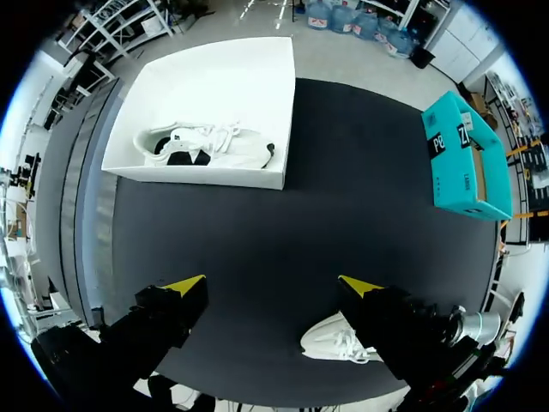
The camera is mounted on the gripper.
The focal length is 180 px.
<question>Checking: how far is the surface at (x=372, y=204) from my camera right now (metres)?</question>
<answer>About 0.349 m from the camera.</answer>
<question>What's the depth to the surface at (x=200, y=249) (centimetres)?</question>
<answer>36.3 cm.</answer>
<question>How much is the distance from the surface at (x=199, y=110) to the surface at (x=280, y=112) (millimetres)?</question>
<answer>~207 mm</answer>
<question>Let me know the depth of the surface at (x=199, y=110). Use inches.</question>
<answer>Its depth is about 15.0 in.</answer>
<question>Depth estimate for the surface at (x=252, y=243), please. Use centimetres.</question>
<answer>I'd say 35.8 cm.</answer>
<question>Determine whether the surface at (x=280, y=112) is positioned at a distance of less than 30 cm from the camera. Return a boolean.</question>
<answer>False</answer>
